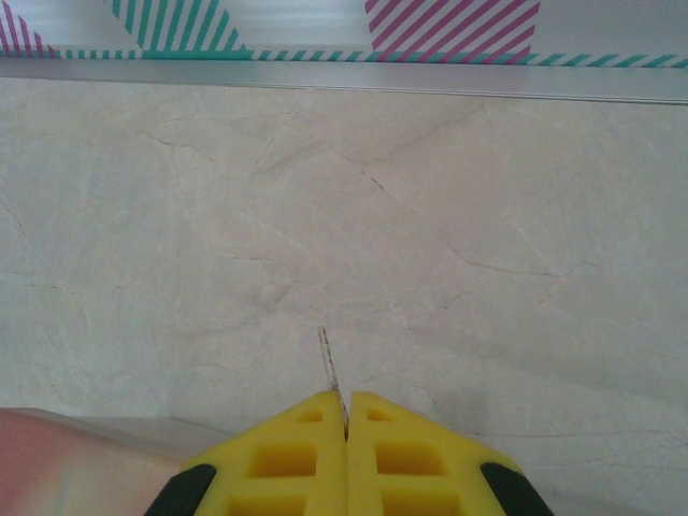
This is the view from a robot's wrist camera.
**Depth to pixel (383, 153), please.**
About 21.6 cm from the camera.

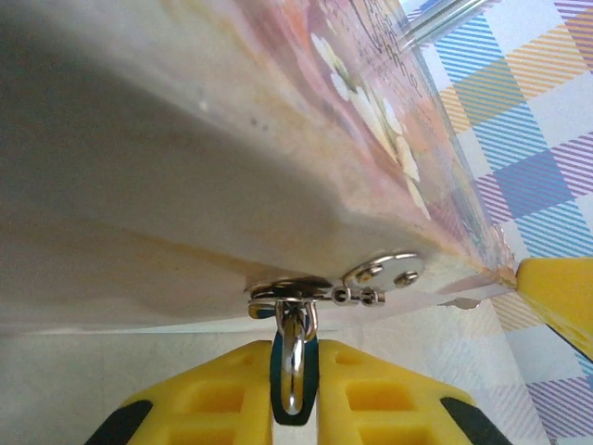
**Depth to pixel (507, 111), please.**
About 61.3 cm from the camera.

